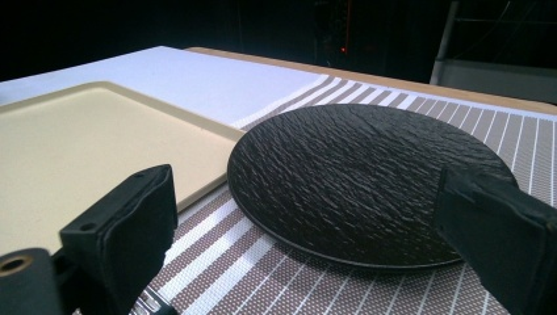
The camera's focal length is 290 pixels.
Is it the plate @ [368, 177] or the tray @ [80, 146] that's closer to the camera?
Options: the tray | the plate
the plate
How long would a straight line from the tray @ [80, 146] to the plate @ [368, 177] be?
Options: 0.985 meters | 0.542 meters | 0.298 meters
0.298 meters
Is it pixel [120, 154] or pixel [400, 211] that's farther from the camera?
Options: pixel [120, 154] | pixel [400, 211]
pixel [120, 154]
Of pixel [447, 211] and pixel [367, 101], which sits deeper in the scene?
Options: pixel [367, 101] | pixel [447, 211]
pixel [367, 101]
distance from camera to pixel [547, 92]?
Options: 1.130 meters | 0.626 meters
1.130 meters
distance camera pixel [329, 92]
Options: 0.188 meters | 0.407 meters | 0.087 meters
0.407 meters
